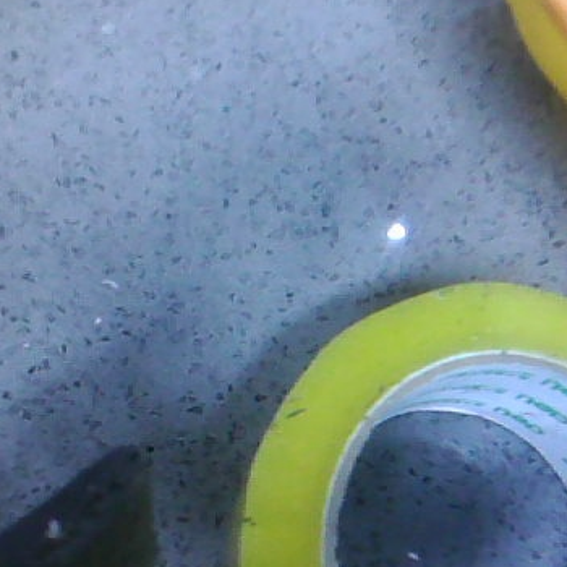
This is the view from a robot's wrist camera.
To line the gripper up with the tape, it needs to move 4 centimeters to the right.
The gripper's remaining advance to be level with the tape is 6 centimeters.
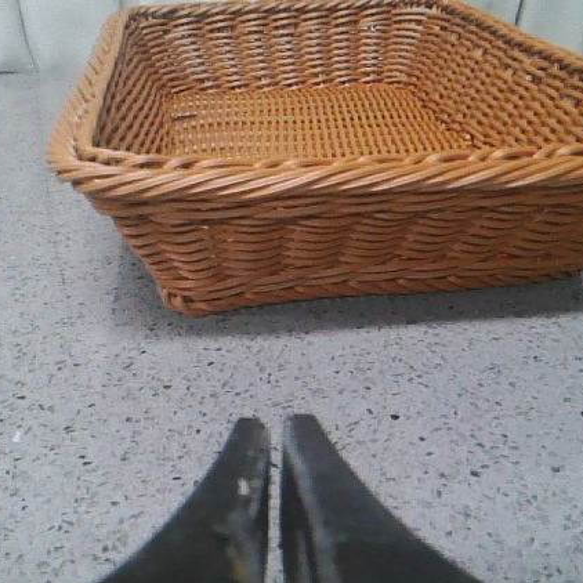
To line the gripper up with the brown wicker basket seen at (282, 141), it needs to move 1 centimeter to the right.
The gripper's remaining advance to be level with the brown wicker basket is 32 centimeters.
